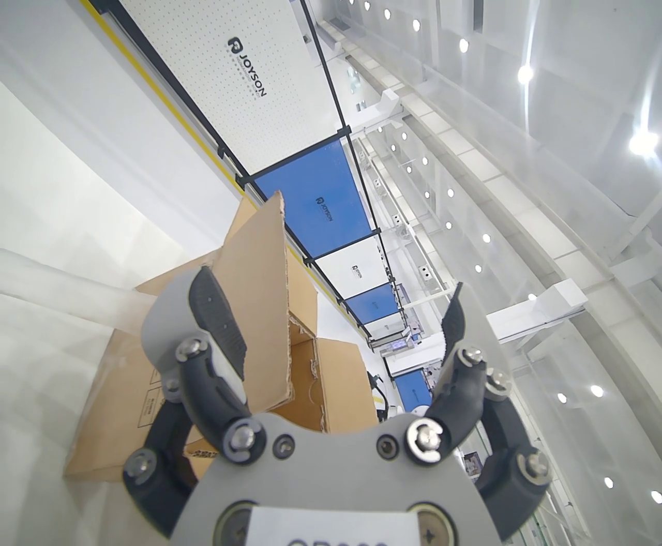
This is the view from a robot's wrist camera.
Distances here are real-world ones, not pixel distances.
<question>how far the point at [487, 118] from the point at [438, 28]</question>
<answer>3126 millimetres</answer>
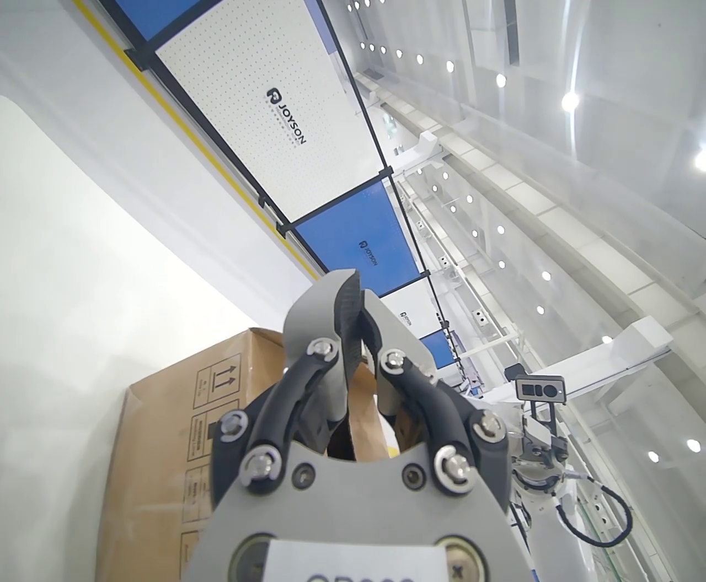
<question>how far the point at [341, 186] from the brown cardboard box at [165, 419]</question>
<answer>2342 millimetres</answer>
